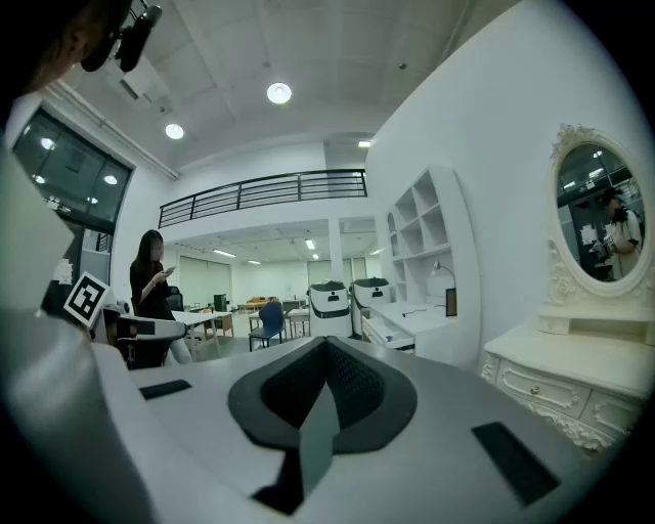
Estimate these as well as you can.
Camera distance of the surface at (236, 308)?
655.6 centimetres.
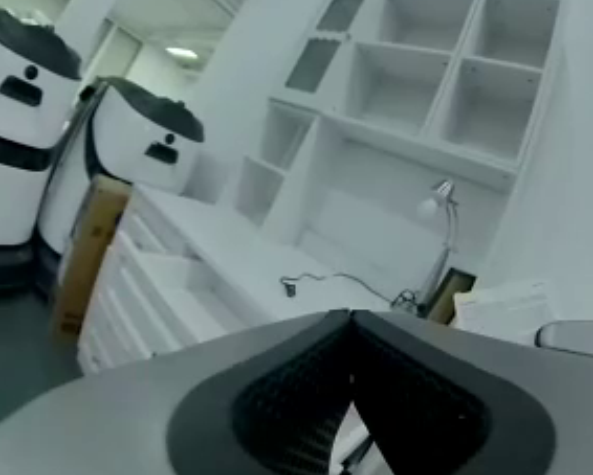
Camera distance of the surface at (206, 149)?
184.1 centimetres.
